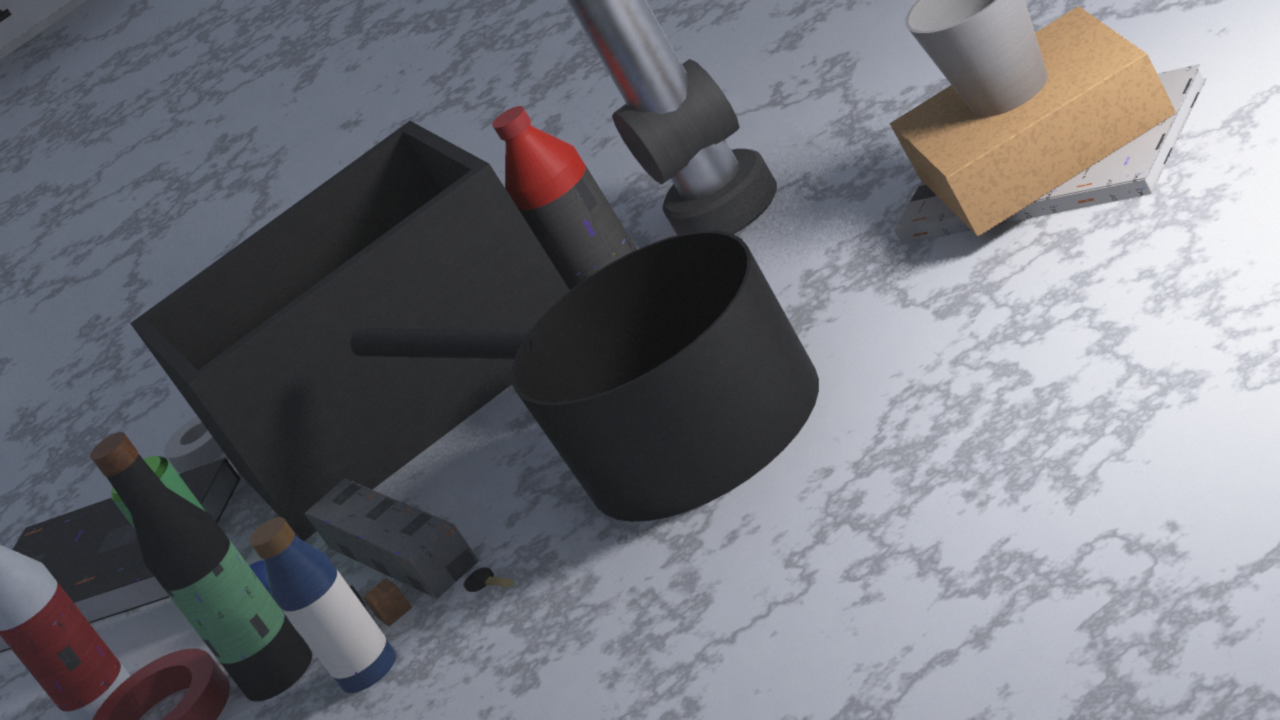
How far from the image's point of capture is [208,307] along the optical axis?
236.1cm

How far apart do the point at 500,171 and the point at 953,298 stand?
0.759m

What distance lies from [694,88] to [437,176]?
260mm

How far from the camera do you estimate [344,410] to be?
2232mm

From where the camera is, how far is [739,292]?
194.5 centimetres

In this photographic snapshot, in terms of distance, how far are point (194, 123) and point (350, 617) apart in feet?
4.692

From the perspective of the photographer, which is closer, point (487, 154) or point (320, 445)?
point (320, 445)

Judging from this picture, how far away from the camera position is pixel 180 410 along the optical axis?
102.40 inches

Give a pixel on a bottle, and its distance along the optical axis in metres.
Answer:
(559, 199), 2.273 metres

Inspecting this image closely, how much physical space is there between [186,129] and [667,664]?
164.0 centimetres

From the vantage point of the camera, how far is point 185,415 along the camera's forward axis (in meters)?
2.585

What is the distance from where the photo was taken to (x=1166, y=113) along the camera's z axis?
205.1 centimetres

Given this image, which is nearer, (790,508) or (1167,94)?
(790,508)

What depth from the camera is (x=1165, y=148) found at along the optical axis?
2037 mm

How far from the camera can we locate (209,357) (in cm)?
237.3

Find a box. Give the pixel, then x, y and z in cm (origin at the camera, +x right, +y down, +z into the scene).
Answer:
[1041, 132], at (29.7, -16.8, 203.3)

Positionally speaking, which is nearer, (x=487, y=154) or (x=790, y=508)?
(x=790, y=508)

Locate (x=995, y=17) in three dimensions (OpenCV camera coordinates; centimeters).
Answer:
(26.1, -25.2, 202.0)

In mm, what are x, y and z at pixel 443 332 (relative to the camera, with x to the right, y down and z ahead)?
(-151, -21, 2110)
